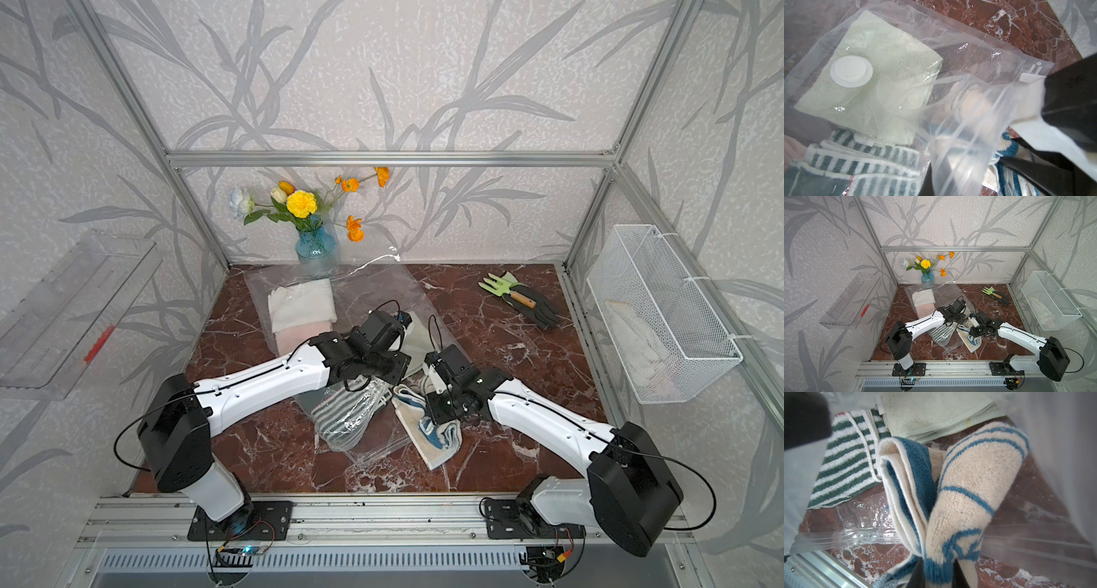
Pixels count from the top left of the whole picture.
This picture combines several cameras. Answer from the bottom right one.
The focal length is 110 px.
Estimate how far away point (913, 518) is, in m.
0.079
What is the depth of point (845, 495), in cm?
20.4
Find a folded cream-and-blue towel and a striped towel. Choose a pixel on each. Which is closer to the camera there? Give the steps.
Folded cream-and-blue towel: pixel (963, 493), depth ≈ 6.8 cm
Striped towel: pixel (842, 468), depth ≈ 18.6 cm
Depths: 6.8 < 18.6
Closer to the camera: folded cream-and-blue towel
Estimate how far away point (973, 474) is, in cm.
6.8
